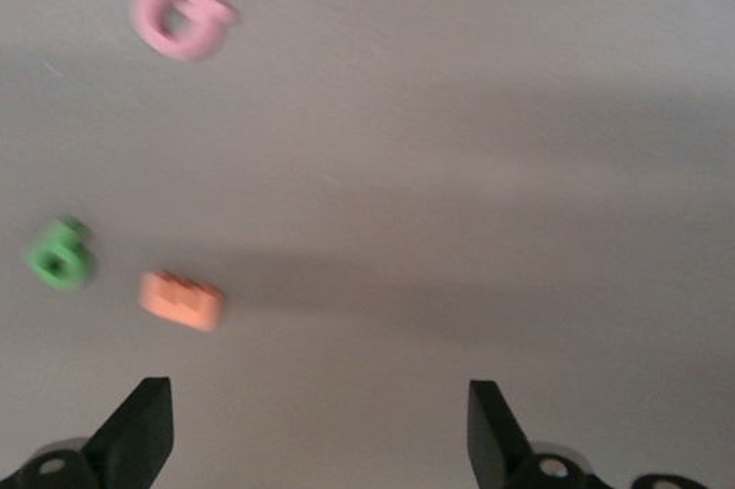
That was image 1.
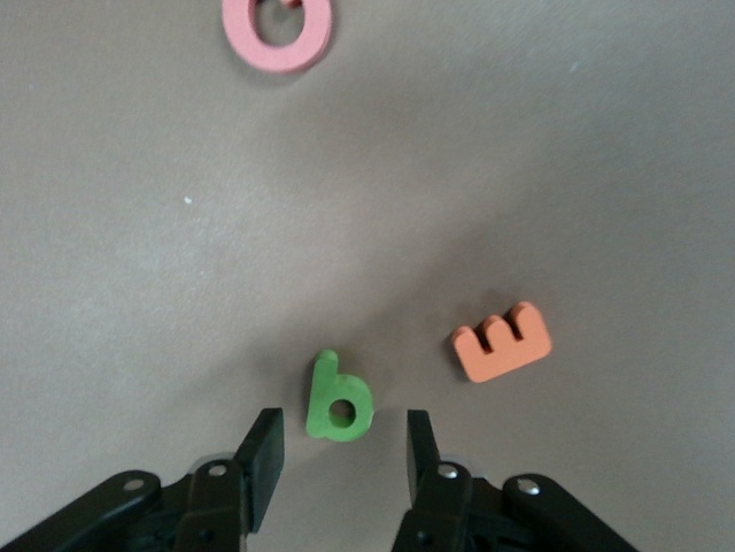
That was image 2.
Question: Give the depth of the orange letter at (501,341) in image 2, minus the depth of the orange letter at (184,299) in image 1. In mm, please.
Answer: -101 millimetres

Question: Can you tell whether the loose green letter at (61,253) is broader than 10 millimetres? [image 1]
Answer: yes

